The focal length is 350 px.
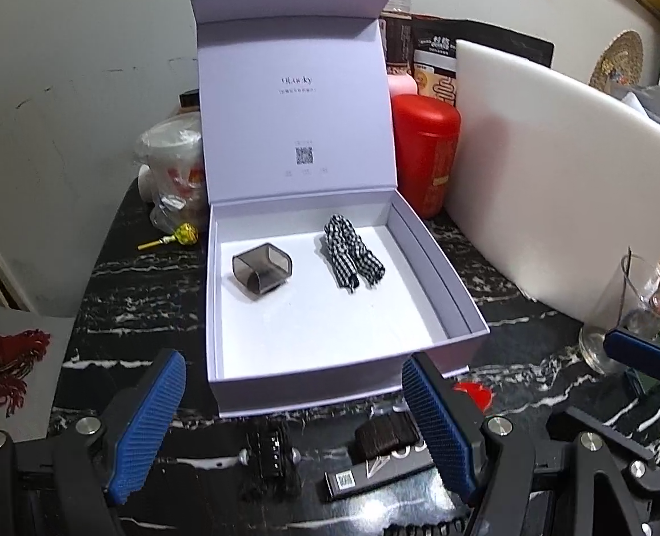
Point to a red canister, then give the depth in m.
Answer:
(427,155), 0.400 m

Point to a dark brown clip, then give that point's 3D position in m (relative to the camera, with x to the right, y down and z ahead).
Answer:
(384, 433), at (0.039, 0.113, 0.220)

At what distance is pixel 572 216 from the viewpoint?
11.88 inches

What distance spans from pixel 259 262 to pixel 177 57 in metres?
0.38

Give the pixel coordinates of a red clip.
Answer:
(474, 392)

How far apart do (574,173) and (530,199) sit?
0.215 ft

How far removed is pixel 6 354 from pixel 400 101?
2.907ft

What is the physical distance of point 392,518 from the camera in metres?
0.20

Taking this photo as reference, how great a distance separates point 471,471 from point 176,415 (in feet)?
0.83

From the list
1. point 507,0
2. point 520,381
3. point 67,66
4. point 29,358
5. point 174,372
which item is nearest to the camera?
point 174,372

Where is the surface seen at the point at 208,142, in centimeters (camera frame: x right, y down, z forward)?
(-13.2, -13.9, 35.4)

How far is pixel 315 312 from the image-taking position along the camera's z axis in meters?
0.34

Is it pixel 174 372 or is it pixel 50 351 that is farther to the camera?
pixel 50 351

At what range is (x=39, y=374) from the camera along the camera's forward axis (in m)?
0.51

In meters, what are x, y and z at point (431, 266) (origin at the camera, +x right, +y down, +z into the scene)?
(0.106, -0.002, 0.353)

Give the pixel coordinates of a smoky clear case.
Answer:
(262, 270)

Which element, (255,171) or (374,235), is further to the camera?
(374,235)

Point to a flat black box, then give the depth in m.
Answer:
(378, 472), 0.210 m

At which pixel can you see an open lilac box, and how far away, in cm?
(441,269), 33.7 cm

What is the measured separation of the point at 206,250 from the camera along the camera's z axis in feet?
1.33

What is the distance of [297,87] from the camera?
36.1 cm

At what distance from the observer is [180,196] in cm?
38.1

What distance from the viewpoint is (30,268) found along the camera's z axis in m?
0.61
